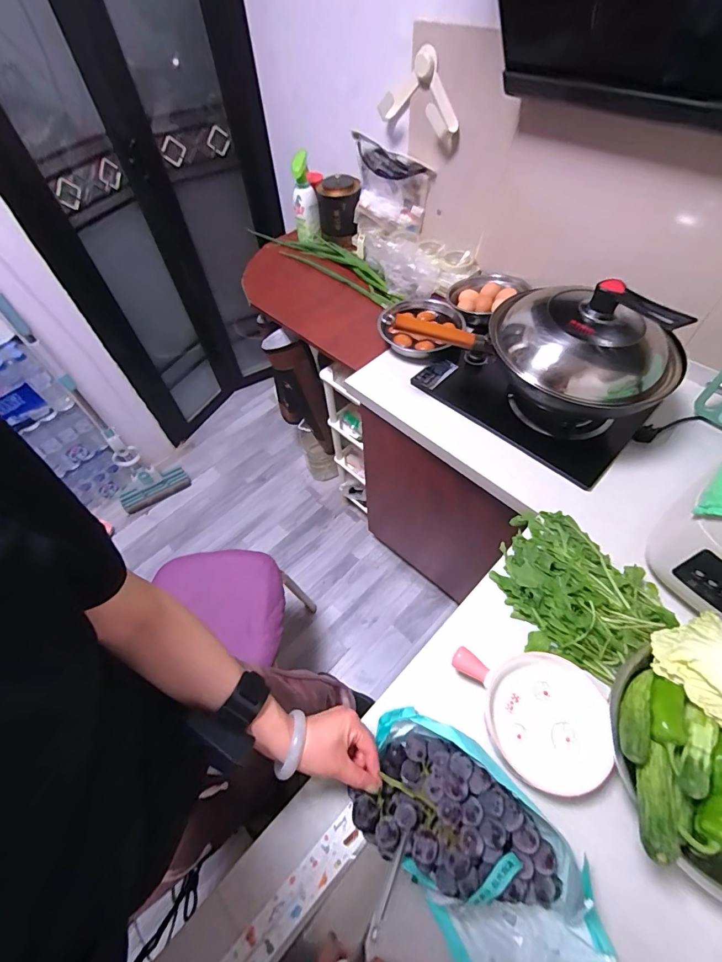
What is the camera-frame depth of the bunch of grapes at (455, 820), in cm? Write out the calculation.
Edges: (379, 757), (561, 891)
Physical size across the line of sight: about 24.5 cm
Size in the image = sqrt((561 - 379)^2 + (891 - 757)^2) = 226 px
Focal length: about 400 px
Distance from the camera = focal length * physical size / size in the image = 400 * 24.5 / 226 = 43.4 cm
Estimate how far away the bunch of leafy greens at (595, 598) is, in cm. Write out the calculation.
Edges: (517, 516), (672, 627)
Physical size across the line of sight: about 29.7 cm
Size in the image = sqrt((672 - 517)^2 + (627 - 516)^2) = 191 px
Distance from the camera = focal length * physical size / size in the image = 400 * 29.7 / 191 = 62.2 cm
